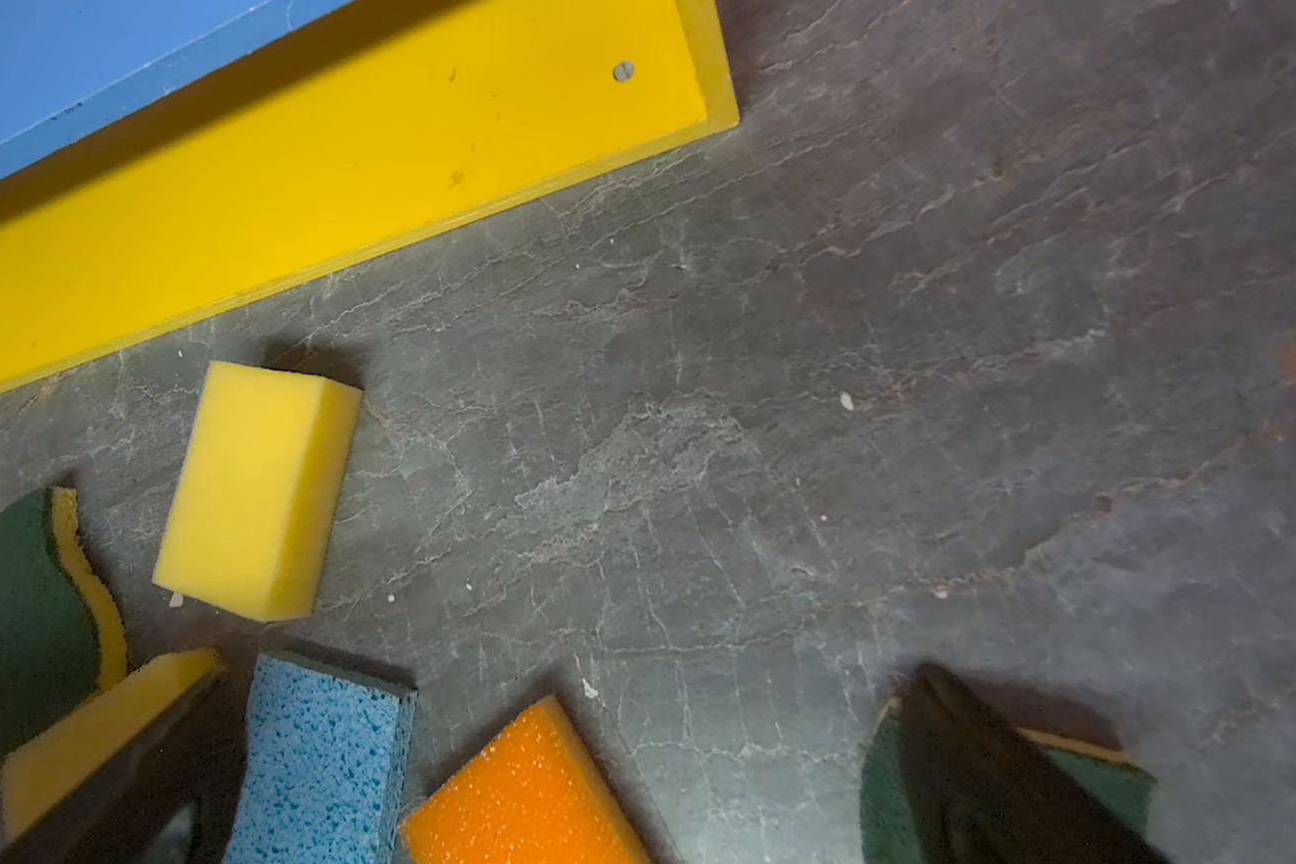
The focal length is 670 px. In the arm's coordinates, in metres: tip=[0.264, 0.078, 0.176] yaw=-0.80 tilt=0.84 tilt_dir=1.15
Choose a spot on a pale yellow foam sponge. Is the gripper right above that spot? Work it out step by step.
Pale yellow foam sponge: pixel (251, 517)
Where the gripper would land: (742, 624)
Gap right in the picture ≈ -0.203 m
Gap up in the picture ≈ 0.035 m
Picture right, in the arm's axes = (cos(yaw), sin(yaw)) = (cos(-0.80), sin(-0.80)) = (0.697, -0.717)
Picture up, in the arm's axes = (-sin(yaw), cos(yaw)) = (0.717, 0.697)
Move = gap right × picture right + gap up × picture up = -0.203 × (0.697, -0.717) + 0.035 × (0.717, 0.697) = (-0.116, 0.170) m
New position = tip + move = (0.264, 0.078) + (-0.116, 0.170) = (0.148, 0.248) m
Distance to move = √((-0.116)² + 0.170²) = 0.206 m
Lined up (within 0.02 m)? 0.206 ≥ 0.02, so no
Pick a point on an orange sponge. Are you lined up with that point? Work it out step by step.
Orange sponge: pixel (530, 859)
Where the gripper would land: (742, 624)
Gap right in the picture ≈ -0.073 m
Gap up in the picture ≈ -0.071 m
Picture right, in the arm's axes = (cos(yaw), sin(yaw)) = (cos(-0.80), sin(-0.80)) = (0.697, -0.717)
Picture up, in the arm's axes = (-sin(yaw), cos(yaw)) = (0.717, 0.697)
Move = gap right × picture right + gap up × picture up = -0.073 × (0.697, -0.717) + (-0.071) × (0.717, 0.697) = (-0.102, 0.003) m
New position = tip + move = (0.264, 0.078) + (-0.102, 0.003) = (0.162, 0.081) m
Distance to move = √((-0.102)² + 0.003²) = 0.102 m
Lined up (within 0.02 m)? 0.102 ≥ 0.02, so no
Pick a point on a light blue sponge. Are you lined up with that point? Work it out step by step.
Light blue sponge: pixel (330, 726)
Where the gripper would land: (742, 624)
Gap right in the picture ≈ -0.166 m
Gap up in the picture ≈ -0.042 m
Picture right, in the arm's axes = (cos(yaw), sin(yaw)) = (cos(-0.80), sin(-0.80)) = (0.697, -0.717)
Picture up, in the arm's axes = (-sin(yaw), cos(yaw)) = (0.717, 0.697)
Move = gap right × picture right + gap up × picture up = -0.166 × (0.697, -0.717) + (-0.042) × (0.717, 0.697) = (-0.146, 0.090) m
New position = tip + move = (0.264, 0.078) + (-0.146, 0.090) = (0.118, 0.168) m
Distance to move = √((-0.146)² + 0.090²) = 0.172 m
Lined up (within 0.02 m)? 0.172 ≥ 0.02, so no
